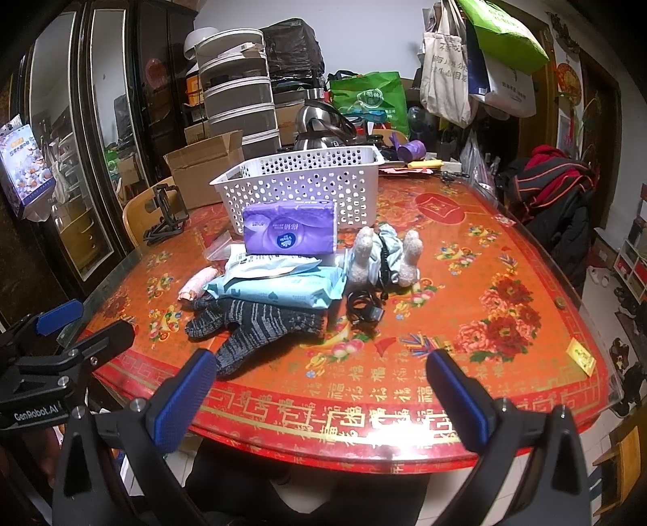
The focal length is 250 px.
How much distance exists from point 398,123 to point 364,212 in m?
0.971

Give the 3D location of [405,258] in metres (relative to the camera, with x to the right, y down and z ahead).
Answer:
(0.098, -0.022, 0.277)

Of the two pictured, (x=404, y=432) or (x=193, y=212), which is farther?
(x=193, y=212)

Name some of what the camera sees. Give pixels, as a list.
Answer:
- black cable (364, 309)

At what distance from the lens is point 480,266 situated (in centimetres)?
31.7

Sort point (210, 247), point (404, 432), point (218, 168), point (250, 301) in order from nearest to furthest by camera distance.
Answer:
point (404, 432) → point (250, 301) → point (210, 247) → point (218, 168)

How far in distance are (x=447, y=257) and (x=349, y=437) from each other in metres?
0.288

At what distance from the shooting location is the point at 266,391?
21.6cm

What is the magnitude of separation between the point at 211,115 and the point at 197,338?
0.741 metres

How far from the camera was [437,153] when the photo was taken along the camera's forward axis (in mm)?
712

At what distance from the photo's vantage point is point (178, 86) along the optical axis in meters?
0.899

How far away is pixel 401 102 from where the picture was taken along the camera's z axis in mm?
987

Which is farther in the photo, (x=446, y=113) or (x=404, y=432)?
(x=446, y=113)

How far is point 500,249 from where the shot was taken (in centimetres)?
34.5

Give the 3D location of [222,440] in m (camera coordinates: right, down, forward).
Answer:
(-0.092, 0.151, 0.182)

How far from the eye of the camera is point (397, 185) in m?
0.611

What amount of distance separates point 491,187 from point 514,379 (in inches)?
35.09

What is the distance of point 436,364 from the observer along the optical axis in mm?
96
